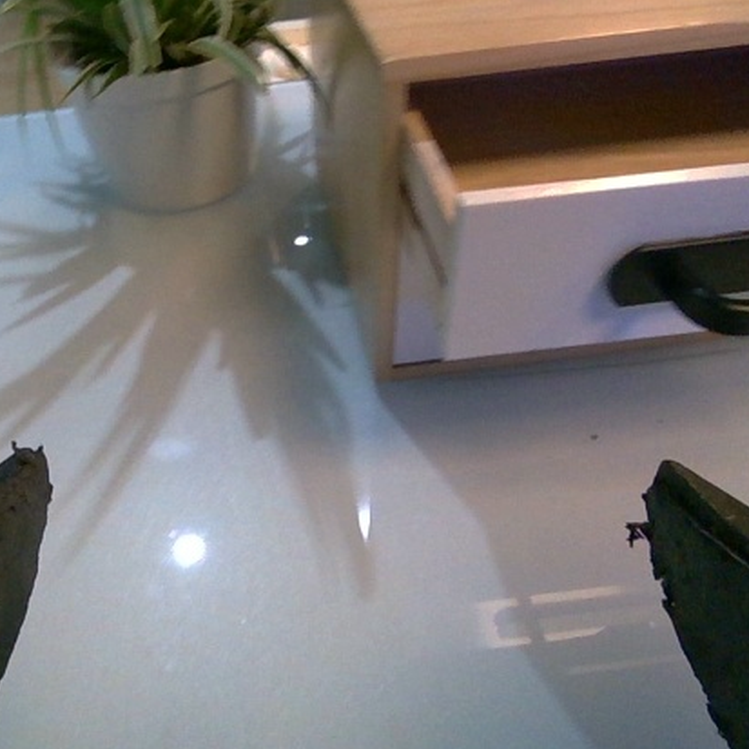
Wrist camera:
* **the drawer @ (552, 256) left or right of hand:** right
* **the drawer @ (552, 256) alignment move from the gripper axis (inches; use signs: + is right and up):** (3.7, -1.7)
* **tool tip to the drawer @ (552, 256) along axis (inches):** 6.7
